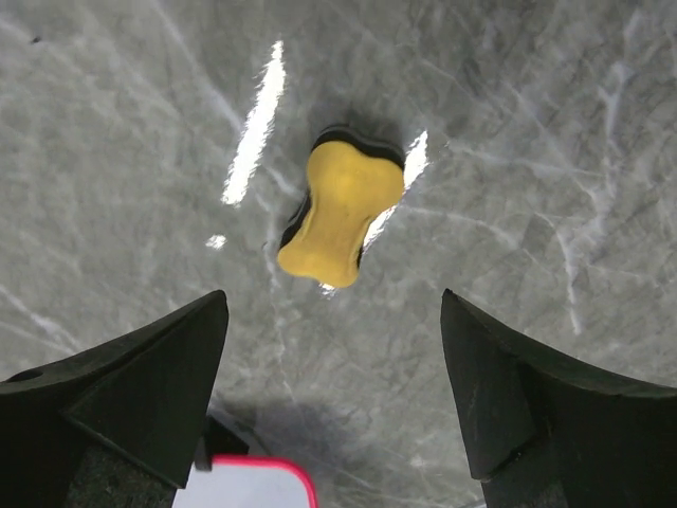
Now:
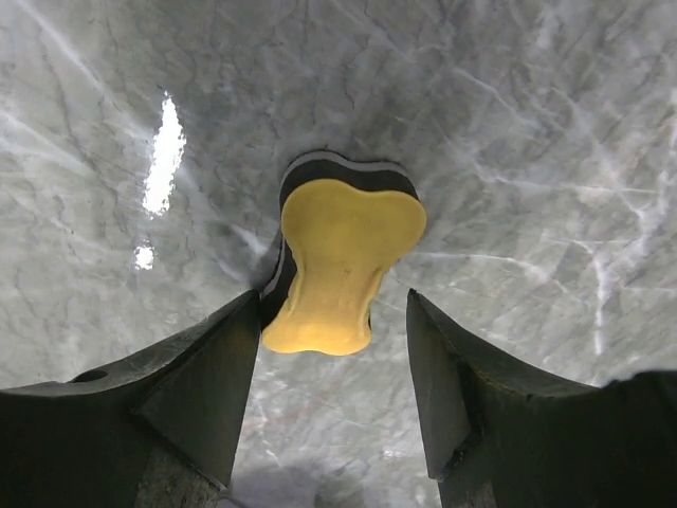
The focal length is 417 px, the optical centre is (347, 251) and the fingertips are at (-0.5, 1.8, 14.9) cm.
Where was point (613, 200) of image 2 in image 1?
[564, 178]
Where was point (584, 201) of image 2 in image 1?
[539, 177]
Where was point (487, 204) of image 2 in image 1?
[457, 170]
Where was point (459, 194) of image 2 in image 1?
[434, 159]
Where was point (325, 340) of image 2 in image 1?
[322, 270]
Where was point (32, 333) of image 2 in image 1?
[125, 236]
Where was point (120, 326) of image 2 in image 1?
[183, 239]
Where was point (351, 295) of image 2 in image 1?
[346, 235]
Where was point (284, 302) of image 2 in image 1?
[298, 230]
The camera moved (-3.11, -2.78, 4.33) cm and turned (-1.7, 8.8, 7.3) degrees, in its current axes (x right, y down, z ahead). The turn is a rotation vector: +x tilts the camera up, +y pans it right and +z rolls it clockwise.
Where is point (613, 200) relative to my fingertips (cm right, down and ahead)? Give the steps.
Same point in image 1: (564, 178)
Lens distortion: small
Without the rotation = (564, 178) rotated by (1.7, -8.8, -7.3) degrees = (478, 149)
Shift in x = 478 - 613 = -135 px
Pixels from centre = 478 - 347 = 131 px
Depth = (focal length * move right - pixels from centre * move ahead) / shift = (417 * (-3.11) - 131 * 4.33) / (-135) = (-1296.87 - 567.23) / (-135) = -1864.1 / (-135) = 13.8 cm
Right of the camera = (x - centre x) * depth / focal length = (613 - 347) * 13.8 / 417 = 8.8 cm
Down from the camera = (y - centre y) * depth / focal length = (200 - 251) * 13.8 / 417 = -1.7 cm
From the fingertips = (right, down, depth) - fingertips = (8.8, -1.7, 13.8) - (-0.5, 1.8, 14.9) = (9.3, -3.5, -1.1) cm
Would the fingertips close on that exact spot? no
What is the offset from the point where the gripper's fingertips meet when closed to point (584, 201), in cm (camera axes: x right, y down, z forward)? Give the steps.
Same point in image 1: (539, 177)
Lens distortion: small
Without the rotation = (539, 177) rotated by (1.7, -8.8, -7.3) degrees = (456, 150)
Shift in x = 456 - 584 = -128 px
Pixels from centre = 456 - 347 = 109 px
Depth = (focal length * move right - pixels from centre * move ahead) / shift = (417 * (-3.11) - 109 * 4.33) / (-128) = (-1296.87 - 471.97) / (-128) = -1768.84 / (-128) = 13.8 cm
Right of the camera ~ 8.0 cm
Down from the camera ~ -1.7 cm
From the fingertips = (right, down, depth) - fingertips = (8.0, -1.7, 13.8) - (-0.5, 1.8, 14.9) = (8.5, -3.5, -1.1) cm
Would the fingertips close on that exact spot? no
